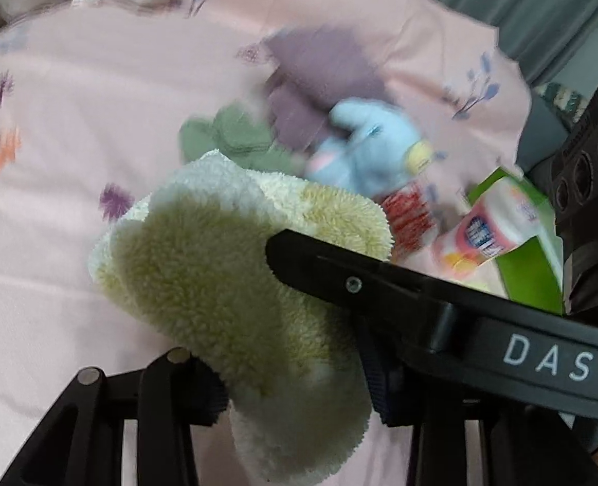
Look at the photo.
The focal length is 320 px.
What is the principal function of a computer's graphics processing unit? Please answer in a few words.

Rendering images and graphics.

What distance is the spot at pixel column 88, row 357 from the camera at? In cm, please. Answer in a sentence.

Its depth is about 13.4 cm.

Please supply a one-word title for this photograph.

Grasp

distance from camera to the spot at pixel column 173, row 56? In cm, please. Answer in a sentence.

It's 29.2 cm away.

What depth does the camera see the fluffy cream-yellow towel located at column 223, row 272 at? In cm, please. Tell me briefly.

Approximately 9.1 cm.

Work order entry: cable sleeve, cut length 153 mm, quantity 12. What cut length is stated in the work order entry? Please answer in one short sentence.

The stated cut length is 153 mm.

Farther one, the point located at column 480, row 234 or the spot at pixel column 521, row 123? Answer in a sentence.

It's the spot at pixel column 521, row 123.

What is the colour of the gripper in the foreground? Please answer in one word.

Black

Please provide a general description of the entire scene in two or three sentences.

A black gripper holds a fluffy, pale yellow item above a pink fabric surface decorated with plant-like motifs. Behind it lie several objects, including green and purple soft items, a light-blue plush-like object and a container with a pink and white exterior. Part of the scene is blurred.

